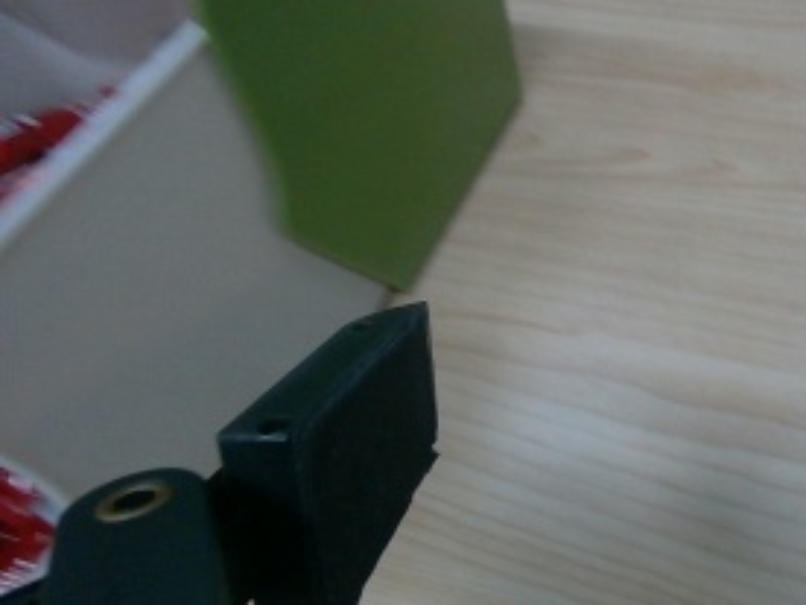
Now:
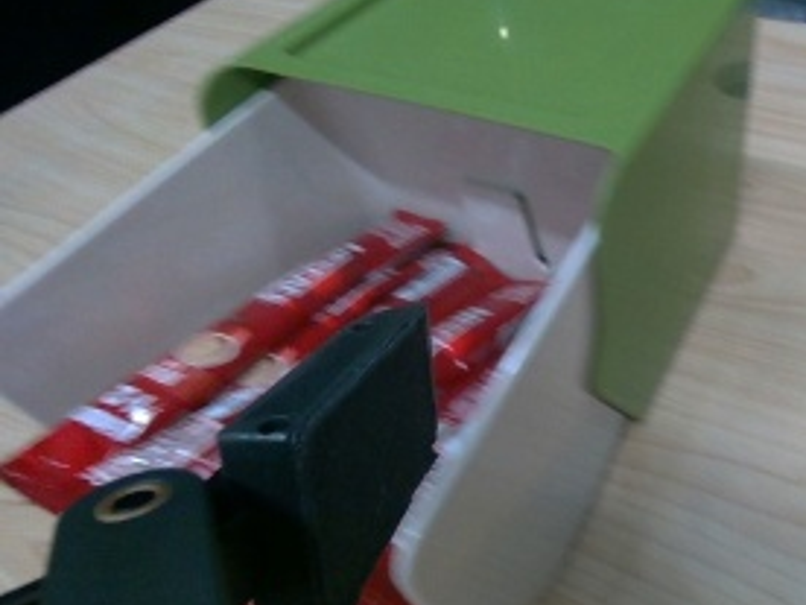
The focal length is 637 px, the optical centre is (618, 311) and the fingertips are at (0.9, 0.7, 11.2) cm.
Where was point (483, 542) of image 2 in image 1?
[111, 384]
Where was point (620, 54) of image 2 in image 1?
out of view
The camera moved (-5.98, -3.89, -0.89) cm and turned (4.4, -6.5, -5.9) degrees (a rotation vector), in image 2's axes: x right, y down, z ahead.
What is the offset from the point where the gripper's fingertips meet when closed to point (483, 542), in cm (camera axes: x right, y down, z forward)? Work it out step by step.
Same point in image 1: (111, 384)
Lens distortion: small
Corrected for the turn = (111, 384) rotated by (-4.4, 6.5, 5.9) degrees = (209, 381)
Parallax in x = 209 - 483 = -274 px
Pixels from centre = 209 - 618 = -409 px
Depth = (focal length * move right - pixels from centre * move ahead) / parallax = (637 * (-5.98) - (-409) * (-0.89)) / (-274) = (-3809.26 - 364.01) / (-274) = -4173.27 / (-274) = 15.2 cm
Right of the camera = (x - centre x) * depth / focal length = (483 - 618) * 15.2 / 637 = -3.2 cm
Down from the camera = (y - centre y) * depth / focal length = (542 - 311) * 15.2 / 637 = 5.5 cm
From the fingertips = (right, down, depth) - fingertips = (-3.2, 5.5, 15.2) - (0.9, 0.7, 11.2) = (-4.1, 4.8, 4.0) cm
If I closed now, would that point be between the fingertips? no
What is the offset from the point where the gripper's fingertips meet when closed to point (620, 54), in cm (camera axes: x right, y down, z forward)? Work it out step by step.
Same point in image 1: out of view, so can't triangulate
Estimated depth ~ 19.1 cm
Right of the camera = (x - centre x) * depth / focal length = (620 - 618) * 19.1 / 637 = 0.1 cm
Down from the camera = (y - centre y) * depth / focal length = (54 - 311) * 19.1 / 637 = -7.7 cm
From the fingertips = (right, down, depth) - fingertips = (0.1, -7.7, 19.1) - (0.9, 0.7, 11.2) = (-0.8, -8.4, 7.9) cm
If I closed now, would that point be between the fingertips? no
